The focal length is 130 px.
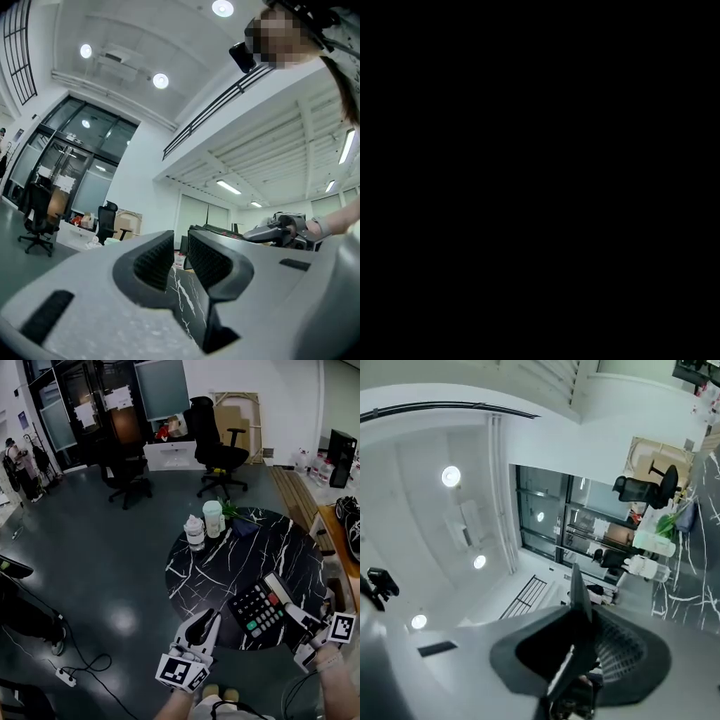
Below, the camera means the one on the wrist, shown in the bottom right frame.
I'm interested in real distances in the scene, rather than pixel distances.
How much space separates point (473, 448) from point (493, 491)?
143.0 centimetres

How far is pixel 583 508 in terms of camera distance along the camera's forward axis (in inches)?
144.65

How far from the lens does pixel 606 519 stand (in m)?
3.384

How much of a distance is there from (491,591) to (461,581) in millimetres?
1297

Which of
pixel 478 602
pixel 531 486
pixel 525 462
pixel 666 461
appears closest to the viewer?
pixel 666 461

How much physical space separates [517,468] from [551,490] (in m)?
1.478

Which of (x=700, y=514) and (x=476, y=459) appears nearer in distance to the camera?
(x=700, y=514)

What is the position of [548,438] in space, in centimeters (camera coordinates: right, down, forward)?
(8.2, -249.2, 290.7)

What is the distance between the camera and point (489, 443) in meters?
3.434

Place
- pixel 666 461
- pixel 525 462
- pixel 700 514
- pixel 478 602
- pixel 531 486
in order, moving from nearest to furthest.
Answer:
1. pixel 700 514
2. pixel 666 461
3. pixel 525 462
4. pixel 531 486
5. pixel 478 602

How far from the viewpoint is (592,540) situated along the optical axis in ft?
12.939

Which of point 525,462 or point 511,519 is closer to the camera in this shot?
point 525,462

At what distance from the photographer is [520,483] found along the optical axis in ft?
15.172

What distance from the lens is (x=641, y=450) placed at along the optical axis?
1.824m

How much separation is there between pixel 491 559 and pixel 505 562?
728 mm

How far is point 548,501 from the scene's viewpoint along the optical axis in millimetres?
4314

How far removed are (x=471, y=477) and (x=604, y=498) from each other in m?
4.029

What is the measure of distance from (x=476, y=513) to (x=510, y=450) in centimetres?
224.0

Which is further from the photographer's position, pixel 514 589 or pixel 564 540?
pixel 514 589

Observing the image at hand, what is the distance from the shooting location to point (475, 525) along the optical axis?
14.983ft

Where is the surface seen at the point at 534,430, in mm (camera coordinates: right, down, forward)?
(-299, -2777, 2982)

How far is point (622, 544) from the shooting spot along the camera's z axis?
333.5 cm

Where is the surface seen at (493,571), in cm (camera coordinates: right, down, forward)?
(-205.0, 133.6, 597.7)
